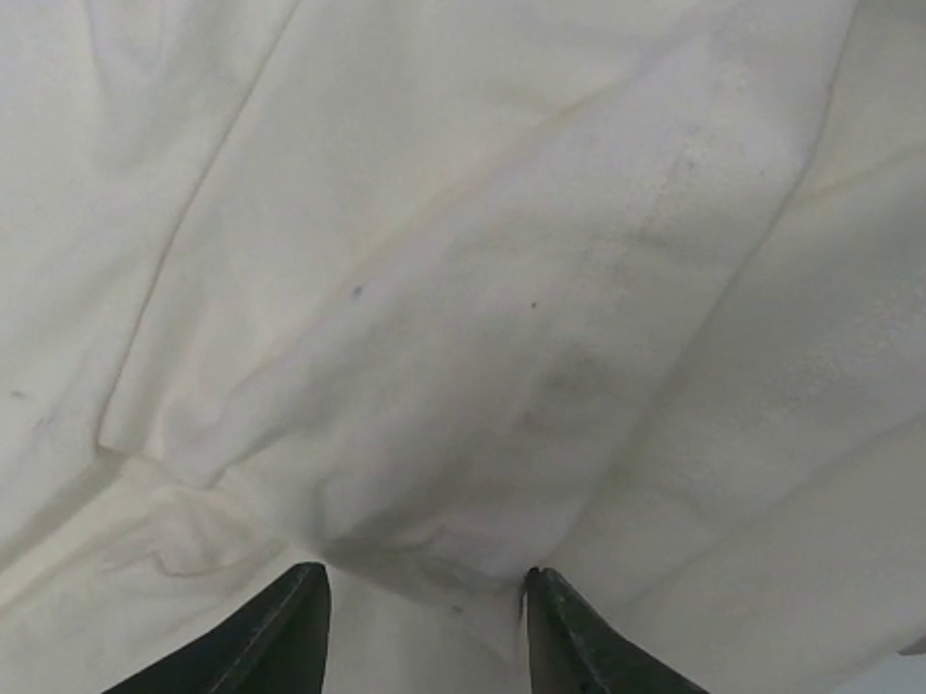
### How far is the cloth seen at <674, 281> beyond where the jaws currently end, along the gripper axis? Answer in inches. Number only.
1.3

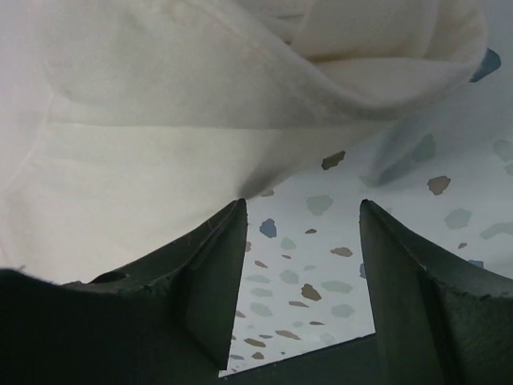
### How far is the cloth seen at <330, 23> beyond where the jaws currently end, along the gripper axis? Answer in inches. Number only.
0.2

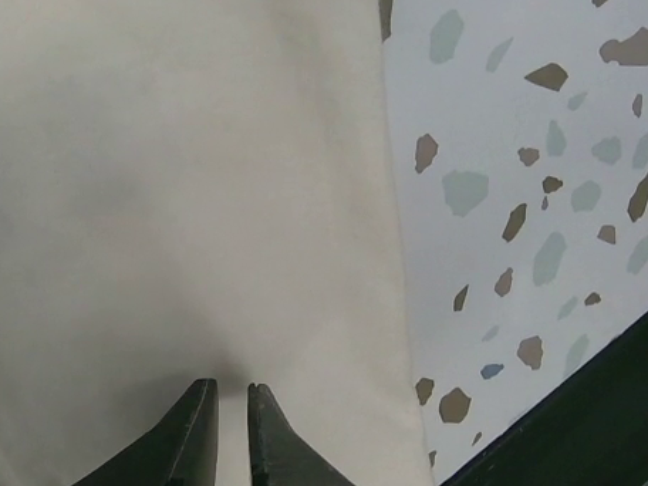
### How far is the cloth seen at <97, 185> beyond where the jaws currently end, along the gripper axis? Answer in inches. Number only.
0.9

